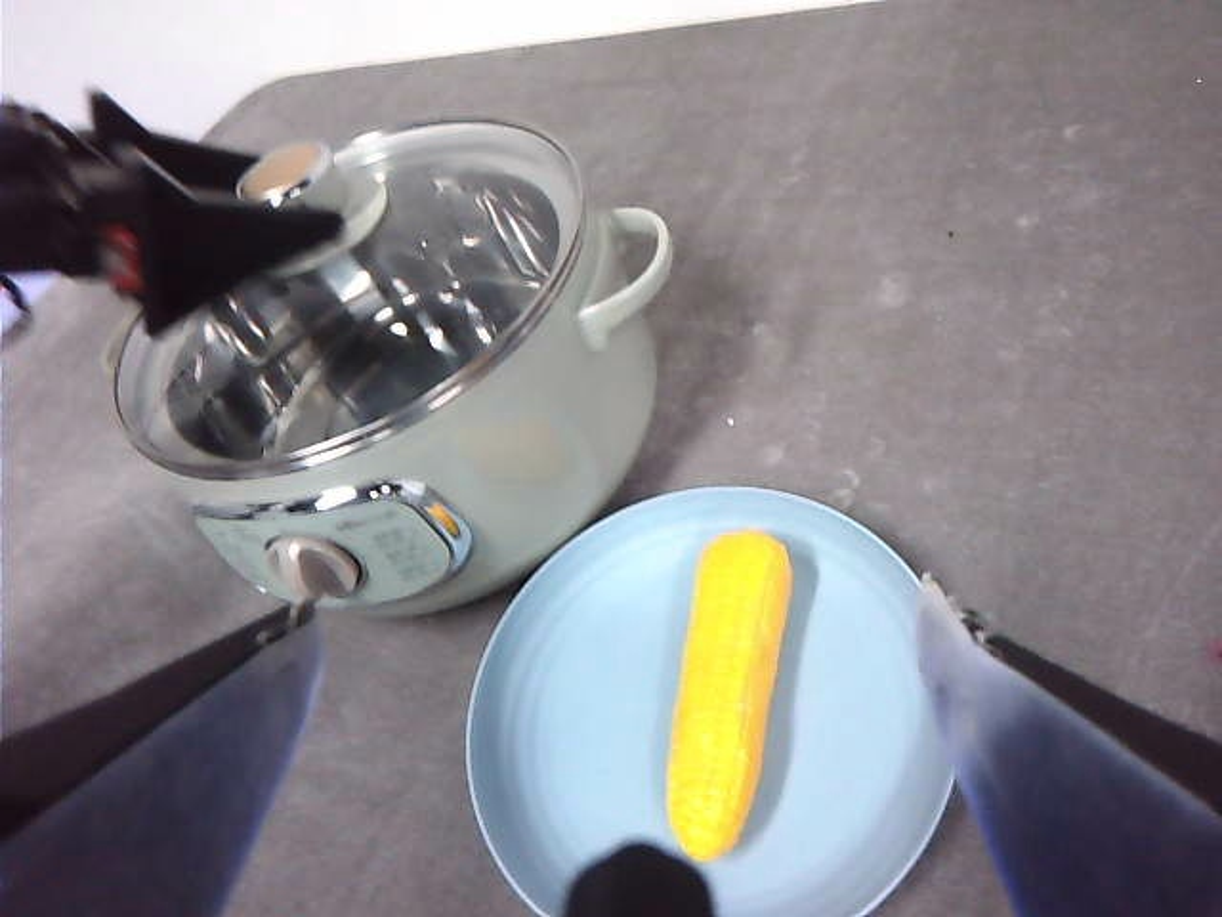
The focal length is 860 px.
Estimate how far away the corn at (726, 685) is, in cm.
34.0
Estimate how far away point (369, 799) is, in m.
0.39
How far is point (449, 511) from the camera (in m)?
0.36
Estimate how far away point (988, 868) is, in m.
0.30
